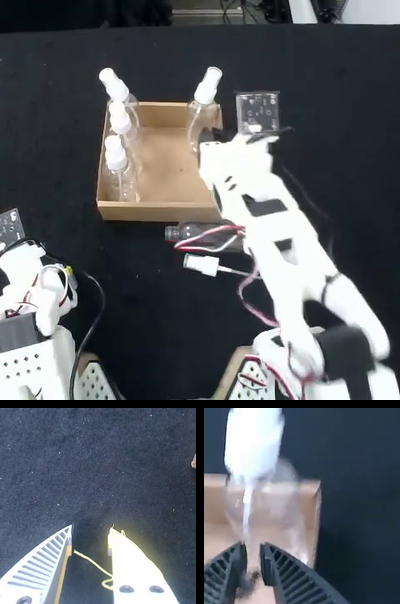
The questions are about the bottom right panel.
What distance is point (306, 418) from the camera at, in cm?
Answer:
32.7 cm from the camera.
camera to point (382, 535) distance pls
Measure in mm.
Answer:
230 mm or so.
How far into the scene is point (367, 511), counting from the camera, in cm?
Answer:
Around 24.4 cm.
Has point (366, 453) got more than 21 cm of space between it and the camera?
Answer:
Yep
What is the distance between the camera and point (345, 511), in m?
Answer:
The camera is 0.246 m from point (345, 511).
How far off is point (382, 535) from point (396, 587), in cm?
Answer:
roughly 4.2 cm
